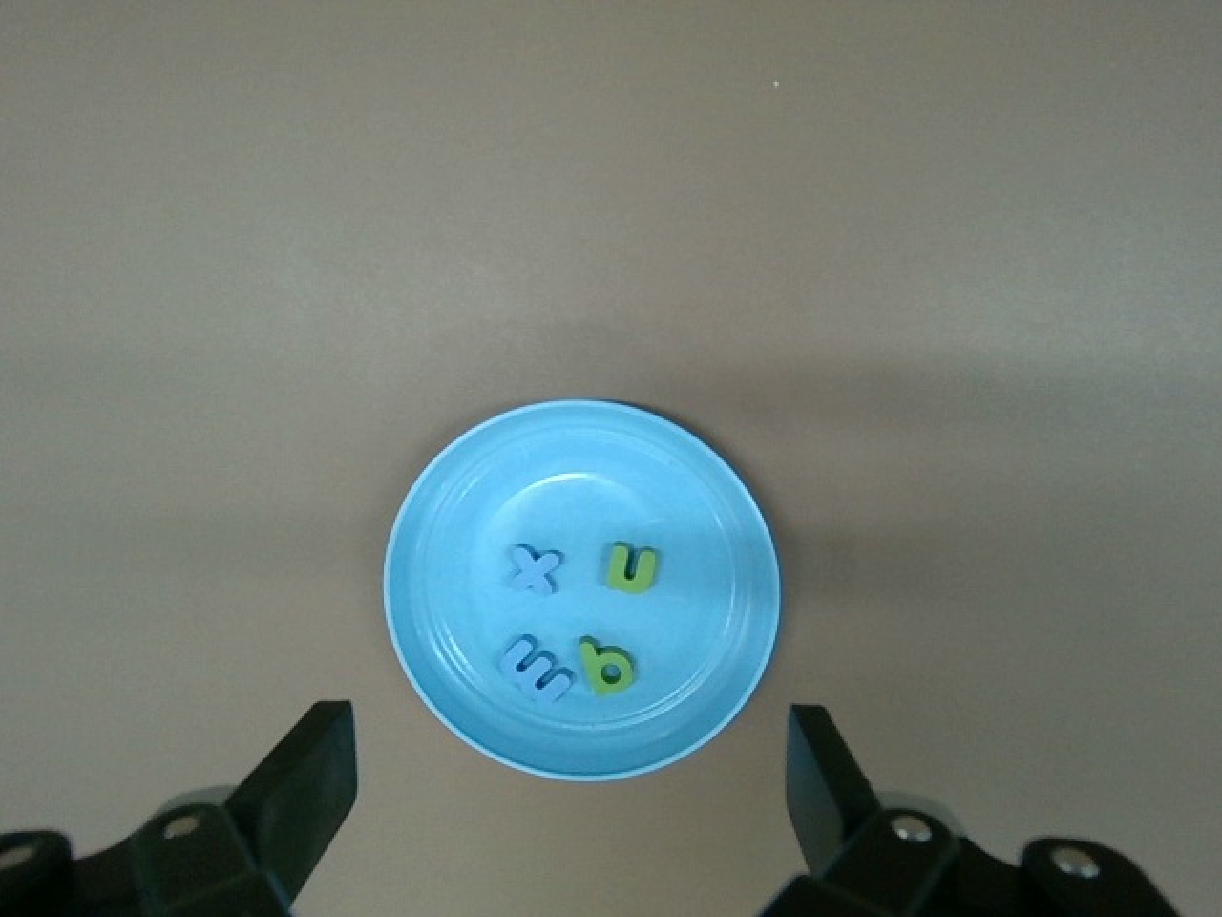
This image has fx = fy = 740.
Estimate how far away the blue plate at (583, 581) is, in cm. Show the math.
Real size ≈ 19.8 cm
Opposite edges: (384, 591), (778, 591)
Size in pixels = 778 - 384 = 394 px
Depth = focal length * real size / size in pixels = 740 * 19.8 / 394 = 37.2 cm
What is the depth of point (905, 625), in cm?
39.0
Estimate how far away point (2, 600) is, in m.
0.415
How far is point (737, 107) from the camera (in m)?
0.354
